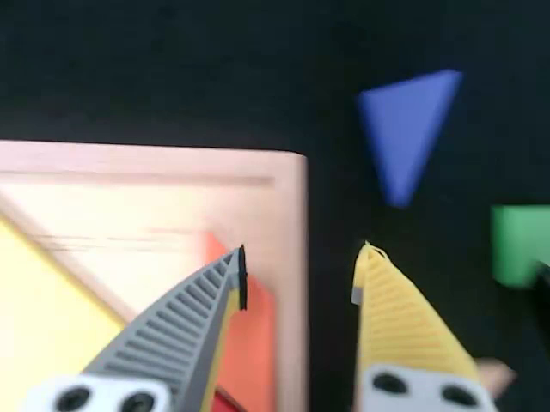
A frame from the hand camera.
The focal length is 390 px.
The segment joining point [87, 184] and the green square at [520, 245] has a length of 18 centimetres.
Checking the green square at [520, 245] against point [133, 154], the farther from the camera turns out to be the green square at [520, 245].
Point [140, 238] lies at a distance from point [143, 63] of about 6 centimetres.
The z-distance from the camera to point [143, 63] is 14 centimetres.
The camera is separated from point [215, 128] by 14 centimetres.
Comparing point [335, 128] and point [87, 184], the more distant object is point [335, 128].
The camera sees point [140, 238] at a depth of 13 centimetres.
